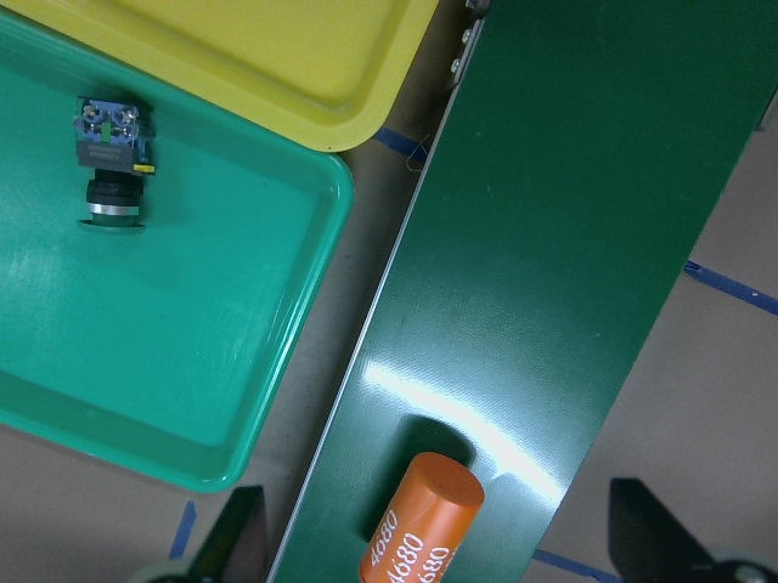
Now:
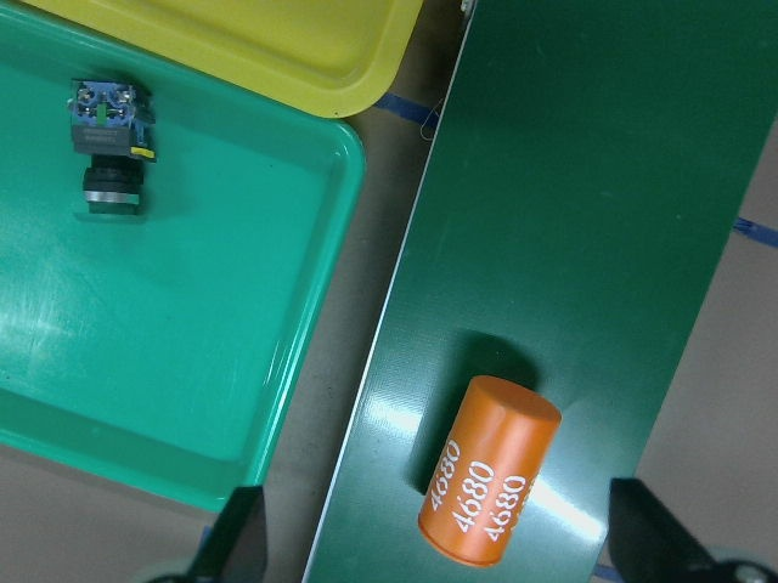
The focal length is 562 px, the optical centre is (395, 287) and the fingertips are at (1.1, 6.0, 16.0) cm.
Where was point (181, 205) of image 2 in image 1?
[178, 215]
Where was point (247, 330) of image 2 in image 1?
[236, 332]
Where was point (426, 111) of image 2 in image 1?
[413, 144]
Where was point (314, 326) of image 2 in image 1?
[298, 335]
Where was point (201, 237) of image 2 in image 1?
[195, 245]
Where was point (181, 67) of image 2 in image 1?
[184, 92]
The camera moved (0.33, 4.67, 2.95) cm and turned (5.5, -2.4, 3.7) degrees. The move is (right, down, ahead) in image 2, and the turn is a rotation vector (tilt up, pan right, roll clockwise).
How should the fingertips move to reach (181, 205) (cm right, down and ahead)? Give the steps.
In image 1: (178, 215)
Lens distortion: small
With the camera's turn undone = (178, 215) rotated by (-5.5, 2.4, -3.7) degrees = (204, 283)
Shift in y = 283 - 205 = 78 px
Pixels from centre = 283 - 287 = -4 px
Depth = (focal length * move down - pixels from centre * move ahead) / shift = (562 * 4.67 - (-4) * 2.95) / 78 = (2624.54 - (-11.8)) / 78 = 2636.34 / 78 = 33.8 cm
Right of the camera = (x - centre x) * depth / focal length = (181 - 395) * 33.8 / 562 = -12.9 cm
Down from the camera = (y - centre y) * depth / focal length = (205 - 287) * 33.8 / 562 = -4.9 cm
From the fingertips = (right, down, depth) - fingertips = (-12.9, -4.9, 33.8) - (1.1, 6.0, 16.0) = (-14.0, -10.9, 17.8) cm
Would the fingertips close on that exact spot? no
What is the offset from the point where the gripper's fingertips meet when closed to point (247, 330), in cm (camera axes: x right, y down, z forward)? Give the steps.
In image 1: (236, 332)
Lens distortion: small
With the camera's turn undone = (236, 332) rotated by (-5.5, 2.4, -3.7) degrees = (264, 396)
Shift in y = 396 - 330 = 66 px
Pixels from centre = 396 - 287 = 109 px
Depth = (focal length * move down - pixels from centre * move ahead) / shift = (562 * 4.67 - 109 * 2.95) / 66 = (2624.54 - 321.55) / 66 = 2302.99 / 66 = 34.9 cm
Right of the camera = (x - centre x) * depth / focal length = (247 - 395) * 34.9 / 562 = -9.2 cm
Down from the camera = (y - centre y) * depth / focal length = (330 - 287) * 34.9 / 562 = 2.7 cm
From the fingertips = (right, down, depth) - fingertips = (-9.2, 2.7, 34.9) - (1.1, 6.0, 16.0) = (-10.3, -3.3, 18.9) cm
Would the fingertips close on that exact spot? no
